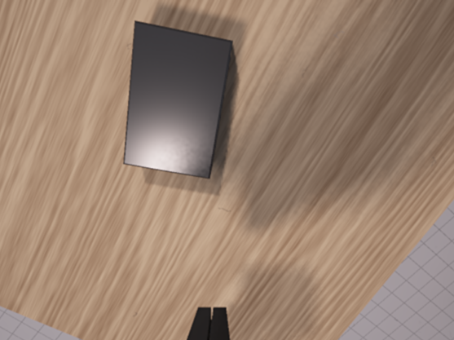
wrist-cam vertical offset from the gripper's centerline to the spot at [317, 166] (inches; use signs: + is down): -1.7
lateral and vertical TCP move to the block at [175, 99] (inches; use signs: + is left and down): (0.6, -3.1)
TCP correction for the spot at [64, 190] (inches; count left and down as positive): (3.2, -1.2)
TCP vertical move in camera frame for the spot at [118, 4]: up
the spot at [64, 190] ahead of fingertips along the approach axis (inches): 2.8
